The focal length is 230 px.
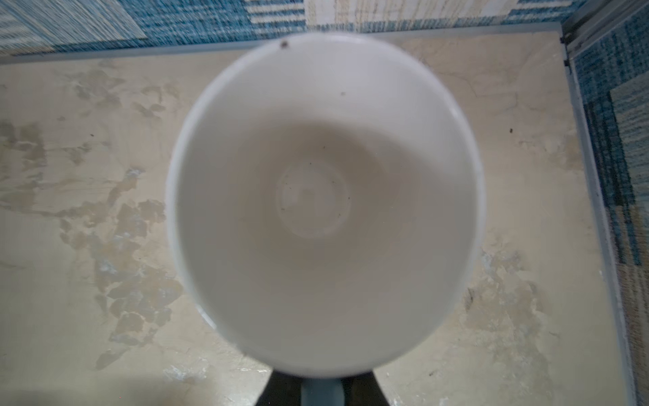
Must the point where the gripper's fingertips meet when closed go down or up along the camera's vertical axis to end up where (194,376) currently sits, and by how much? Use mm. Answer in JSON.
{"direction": "down", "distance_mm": 121}

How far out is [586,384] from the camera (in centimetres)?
22.7

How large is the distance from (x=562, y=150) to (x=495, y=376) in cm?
24.2

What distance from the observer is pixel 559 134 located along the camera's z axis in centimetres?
26.1

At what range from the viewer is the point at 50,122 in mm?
279

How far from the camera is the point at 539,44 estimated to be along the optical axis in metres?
0.276

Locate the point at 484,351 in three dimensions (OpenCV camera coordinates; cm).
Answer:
(16.7, 14.5, 23.3)

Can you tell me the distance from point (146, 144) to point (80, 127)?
0.088 metres

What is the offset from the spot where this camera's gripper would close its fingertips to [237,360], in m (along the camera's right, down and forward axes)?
(-0.086, 0.107, 0.144)

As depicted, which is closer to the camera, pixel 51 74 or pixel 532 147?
pixel 532 147

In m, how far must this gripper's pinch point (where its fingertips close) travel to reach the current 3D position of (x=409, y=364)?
0.198

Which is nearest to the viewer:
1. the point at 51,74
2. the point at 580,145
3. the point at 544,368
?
the point at 544,368

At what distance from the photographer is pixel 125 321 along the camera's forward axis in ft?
0.808

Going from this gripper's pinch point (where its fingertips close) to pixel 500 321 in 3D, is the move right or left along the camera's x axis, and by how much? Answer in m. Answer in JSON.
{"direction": "right", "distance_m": 0.187}

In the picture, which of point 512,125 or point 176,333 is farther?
point 512,125

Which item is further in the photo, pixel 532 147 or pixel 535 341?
pixel 532 147

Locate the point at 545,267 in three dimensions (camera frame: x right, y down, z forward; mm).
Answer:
(239, 67, 242)

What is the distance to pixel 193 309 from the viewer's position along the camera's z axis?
246mm

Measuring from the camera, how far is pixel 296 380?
6.3cm

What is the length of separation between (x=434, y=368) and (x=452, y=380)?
0.020 meters

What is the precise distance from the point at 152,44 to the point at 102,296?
0.303 meters

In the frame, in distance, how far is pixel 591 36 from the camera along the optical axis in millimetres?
289

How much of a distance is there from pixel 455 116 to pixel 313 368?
66 millimetres

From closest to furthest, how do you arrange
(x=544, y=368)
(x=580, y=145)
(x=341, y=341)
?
(x=341, y=341)
(x=544, y=368)
(x=580, y=145)

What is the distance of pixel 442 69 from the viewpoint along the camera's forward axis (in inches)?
10.81

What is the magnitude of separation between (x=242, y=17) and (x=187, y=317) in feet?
1.097

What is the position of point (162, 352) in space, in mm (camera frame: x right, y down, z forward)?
(-168, 151, 241)
